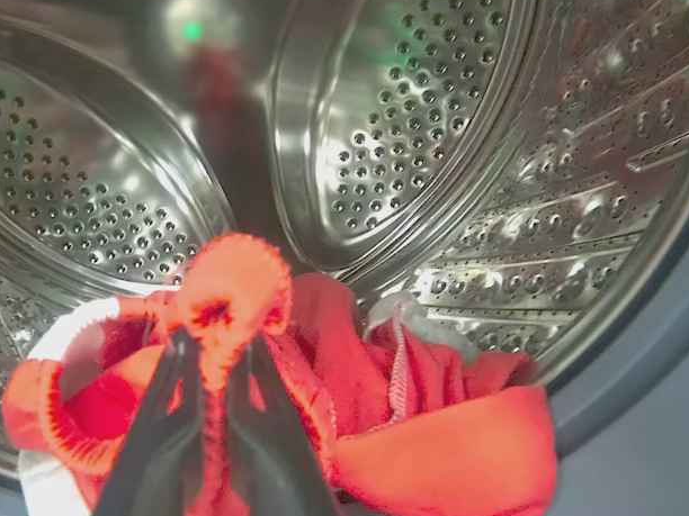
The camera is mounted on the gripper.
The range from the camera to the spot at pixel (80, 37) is 0.367m.
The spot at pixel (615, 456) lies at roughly 0.180m from the camera.
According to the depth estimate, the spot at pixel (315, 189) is 0.453m from the camera.
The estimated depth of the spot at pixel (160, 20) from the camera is 0.374m.
